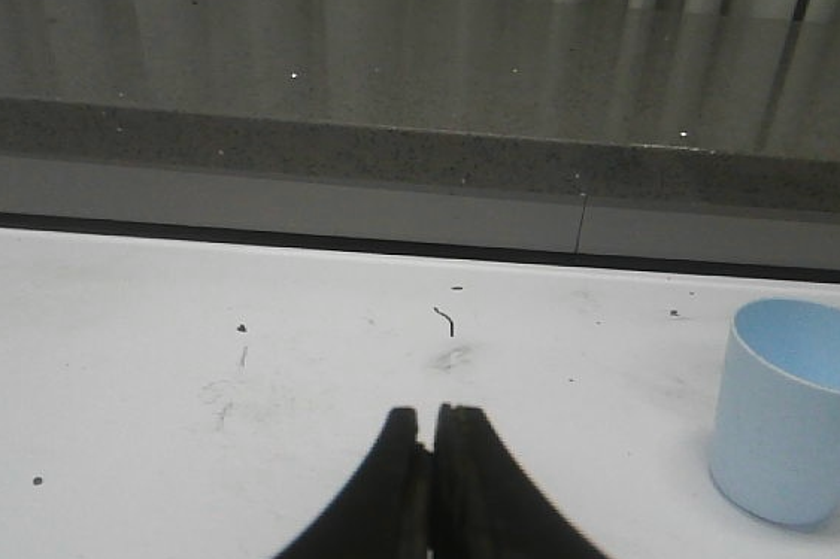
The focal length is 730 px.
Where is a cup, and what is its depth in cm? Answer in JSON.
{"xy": [807, 410], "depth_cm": 30.0}
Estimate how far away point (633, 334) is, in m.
0.47
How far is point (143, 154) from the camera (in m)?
0.51
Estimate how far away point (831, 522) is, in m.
0.34
